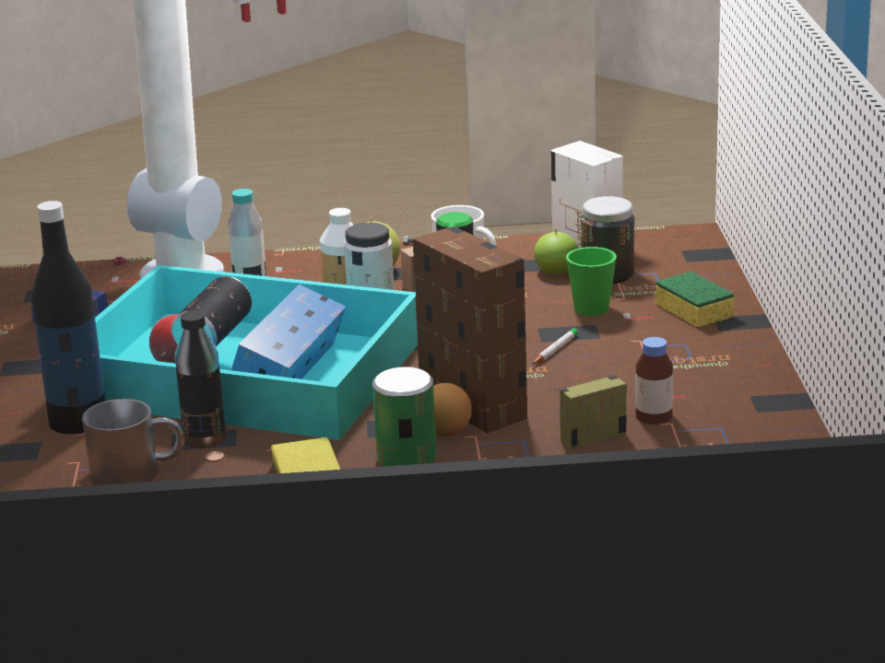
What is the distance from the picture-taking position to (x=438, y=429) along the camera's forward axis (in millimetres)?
2400

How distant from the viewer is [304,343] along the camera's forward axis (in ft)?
8.325

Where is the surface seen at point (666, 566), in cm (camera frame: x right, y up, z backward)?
(23.6, -24.8, -202.2)

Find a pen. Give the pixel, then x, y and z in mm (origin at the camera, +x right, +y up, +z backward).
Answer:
(556, 345), at (156, -20, -2634)

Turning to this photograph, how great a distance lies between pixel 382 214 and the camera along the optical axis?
5.179 m

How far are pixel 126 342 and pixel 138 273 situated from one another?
0.276m

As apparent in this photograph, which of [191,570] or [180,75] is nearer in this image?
[191,570]

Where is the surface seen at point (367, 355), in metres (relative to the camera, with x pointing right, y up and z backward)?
(-0.097, -0.032, -2.491)

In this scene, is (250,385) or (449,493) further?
(250,385)

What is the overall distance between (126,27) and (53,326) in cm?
364.6

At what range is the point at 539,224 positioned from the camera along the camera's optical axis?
5069mm

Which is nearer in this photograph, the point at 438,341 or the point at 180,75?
the point at 438,341

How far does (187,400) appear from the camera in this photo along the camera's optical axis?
7.865ft

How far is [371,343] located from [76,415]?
15.43 inches

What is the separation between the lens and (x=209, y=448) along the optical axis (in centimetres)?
242.0

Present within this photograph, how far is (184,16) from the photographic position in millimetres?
2712

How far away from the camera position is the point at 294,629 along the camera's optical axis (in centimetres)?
202.4

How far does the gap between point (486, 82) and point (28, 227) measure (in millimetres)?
1313

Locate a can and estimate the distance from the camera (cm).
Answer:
(218, 308), 255.0 cm
